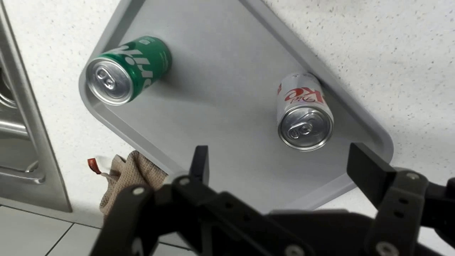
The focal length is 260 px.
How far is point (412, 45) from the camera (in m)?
0.294
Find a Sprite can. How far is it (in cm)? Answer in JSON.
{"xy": [127, 68], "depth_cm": 26.0}
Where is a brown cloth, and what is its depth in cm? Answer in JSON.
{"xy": [136, 171], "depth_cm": 42.4}
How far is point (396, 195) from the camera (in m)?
0.099
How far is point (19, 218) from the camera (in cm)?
60.2
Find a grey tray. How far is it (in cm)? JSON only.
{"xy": [209, 107], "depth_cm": 38.1}
